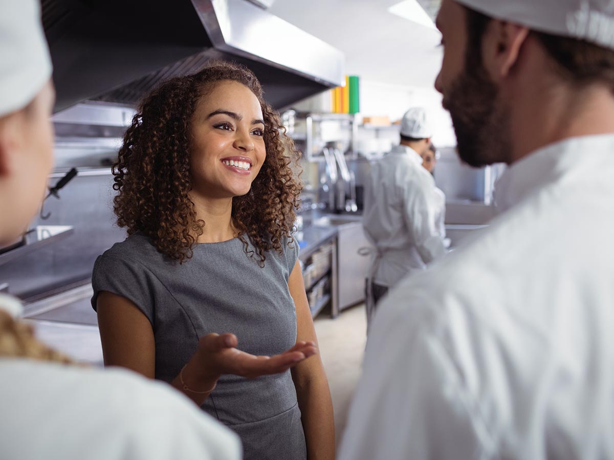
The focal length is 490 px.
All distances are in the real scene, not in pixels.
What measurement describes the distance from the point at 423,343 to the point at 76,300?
229 cm

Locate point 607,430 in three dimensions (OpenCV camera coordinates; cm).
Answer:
(30, 20, 49)

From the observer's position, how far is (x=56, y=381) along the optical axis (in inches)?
14.6

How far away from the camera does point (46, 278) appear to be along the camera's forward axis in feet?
8.39

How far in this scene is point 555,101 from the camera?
602mm

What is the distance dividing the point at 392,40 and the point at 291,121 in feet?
5.39

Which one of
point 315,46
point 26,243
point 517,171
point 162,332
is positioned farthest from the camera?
point 315,46

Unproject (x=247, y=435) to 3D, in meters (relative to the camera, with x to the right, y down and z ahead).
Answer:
(-0.14, 0.47, 1.12)

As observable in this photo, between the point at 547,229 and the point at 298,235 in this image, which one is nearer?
the point at 547,229

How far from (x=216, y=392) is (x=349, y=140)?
18.1 ft

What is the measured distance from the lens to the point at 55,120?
236 cm

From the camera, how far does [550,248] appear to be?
52 centimetres

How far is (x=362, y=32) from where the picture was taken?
191 inches

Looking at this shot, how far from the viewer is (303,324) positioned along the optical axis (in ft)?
4.46

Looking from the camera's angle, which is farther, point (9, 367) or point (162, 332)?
point (162, 332)

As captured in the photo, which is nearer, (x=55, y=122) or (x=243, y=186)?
(x=243, y=186)

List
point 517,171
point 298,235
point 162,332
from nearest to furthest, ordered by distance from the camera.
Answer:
1. point 517,171
2. point 162,332
3. point 298,235

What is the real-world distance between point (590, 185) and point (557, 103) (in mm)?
120

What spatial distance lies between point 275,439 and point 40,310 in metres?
1.57

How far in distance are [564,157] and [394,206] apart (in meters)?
2.35

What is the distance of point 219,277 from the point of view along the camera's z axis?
1.19 meters

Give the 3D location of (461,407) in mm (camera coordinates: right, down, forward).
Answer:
(156, 180, 497)

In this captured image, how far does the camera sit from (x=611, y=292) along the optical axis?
1.65 feet
